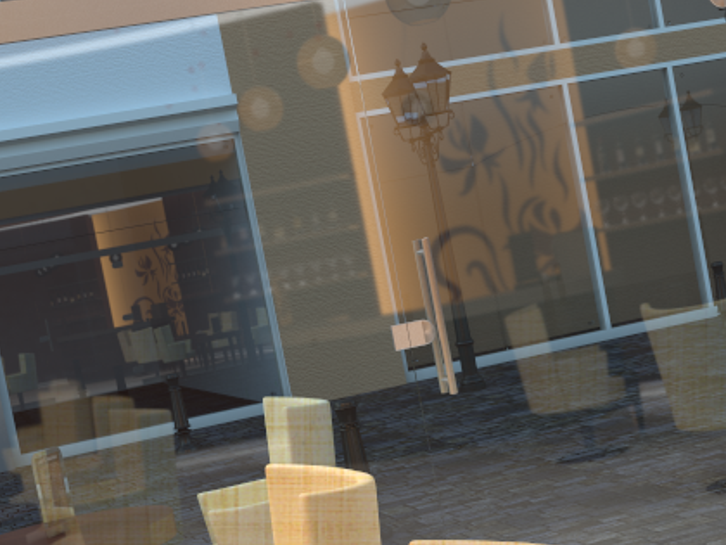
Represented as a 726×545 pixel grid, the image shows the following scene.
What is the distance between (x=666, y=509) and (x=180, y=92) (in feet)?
8.23

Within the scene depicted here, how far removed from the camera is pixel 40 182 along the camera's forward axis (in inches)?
217

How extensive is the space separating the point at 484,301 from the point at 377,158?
69 centimetres

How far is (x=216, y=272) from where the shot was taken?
5655 mm

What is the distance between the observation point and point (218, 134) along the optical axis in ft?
18.6

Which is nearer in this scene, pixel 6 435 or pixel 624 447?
pixel 6 435

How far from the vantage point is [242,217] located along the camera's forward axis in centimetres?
569

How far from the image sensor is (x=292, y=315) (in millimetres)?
5722

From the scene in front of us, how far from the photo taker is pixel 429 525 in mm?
5825

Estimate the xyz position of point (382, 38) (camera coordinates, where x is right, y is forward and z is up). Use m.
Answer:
(0.08, 5.86, 0.88)

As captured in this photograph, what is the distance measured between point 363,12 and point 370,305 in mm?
1100

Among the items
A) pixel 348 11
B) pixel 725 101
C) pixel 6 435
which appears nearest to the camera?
pixel 6 435

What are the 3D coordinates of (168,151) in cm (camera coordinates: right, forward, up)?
(-71, 563, 44)

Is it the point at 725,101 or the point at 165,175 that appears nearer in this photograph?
the point at 165,175

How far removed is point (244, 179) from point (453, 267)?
87cm

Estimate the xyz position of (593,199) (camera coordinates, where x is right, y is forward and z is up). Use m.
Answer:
(0.91, 6.06, 0.29)

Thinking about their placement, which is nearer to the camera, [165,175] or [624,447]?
[165,175]

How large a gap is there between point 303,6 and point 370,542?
107 inches

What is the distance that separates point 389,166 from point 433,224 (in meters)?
0.27

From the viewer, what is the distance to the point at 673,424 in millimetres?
6110

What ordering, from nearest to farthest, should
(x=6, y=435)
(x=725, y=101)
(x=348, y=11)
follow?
(x=6, y=435) < (x=348, y=11) < (x=725, y=101)

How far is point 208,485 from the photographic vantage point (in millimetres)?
5612

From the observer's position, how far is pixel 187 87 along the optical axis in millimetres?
5659
